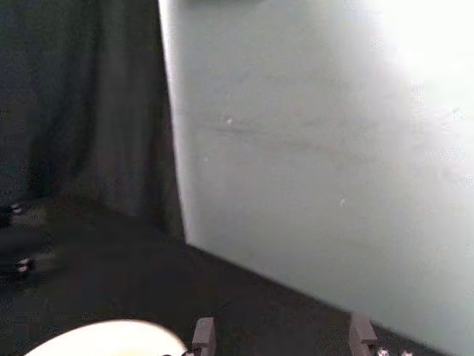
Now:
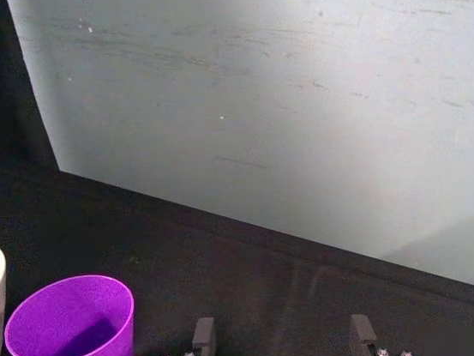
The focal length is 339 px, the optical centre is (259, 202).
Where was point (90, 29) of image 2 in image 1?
[229, 120]
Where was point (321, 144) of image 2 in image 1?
[452, 236]
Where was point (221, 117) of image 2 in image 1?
[343, 201]
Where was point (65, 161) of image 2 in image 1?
[191, 228]
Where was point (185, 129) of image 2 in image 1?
[305, 209]
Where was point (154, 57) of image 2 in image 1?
[283, 144]
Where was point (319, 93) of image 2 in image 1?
[452, 185]
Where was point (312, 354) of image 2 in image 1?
out of view
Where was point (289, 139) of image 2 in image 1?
[415, 228]
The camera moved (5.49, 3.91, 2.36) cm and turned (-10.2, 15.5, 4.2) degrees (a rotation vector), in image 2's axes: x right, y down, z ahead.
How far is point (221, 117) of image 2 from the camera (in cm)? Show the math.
In image 1: (343, 201)
Lens distortion: small
Corrected for the turn = (343, 201) rotated by (10.2, -15.5, -4.2) degrees = (248, 138)
Parallax in x = 248 − 221 = 27 px
Pixels from centre = 248 − 259 = -11 px
Depth = (focal length × move right − pixels from centre × move ahead) ÷ parallax = (339 × 5.49 − (-11) × 2.36) ÷ 27 = (1861.11 − (-25.96)) ÷ 27 = 1887.07 ÷ 27 = 69.9 cm
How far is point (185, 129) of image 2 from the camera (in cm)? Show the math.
In image 1: (305, 209)
Lens distortion: small
Corrected for the turn = (305, 209) rotated by (10.2, -15.5, -4.2) degrees = (211, 148)
Parallax in x = 211 − 185 = 26 px
Pixels from centre = 211 − 259 = -48 px
Depth = (focal length × move right − pixels from centre × move ahead) ÷ parallax = (339 × 5.49 − (-48) × 2.36) ÷ 26 = (1861.11 − (-113.28)) ÷ 26 = 1974.39 ÷ 26 = 75.9 cm
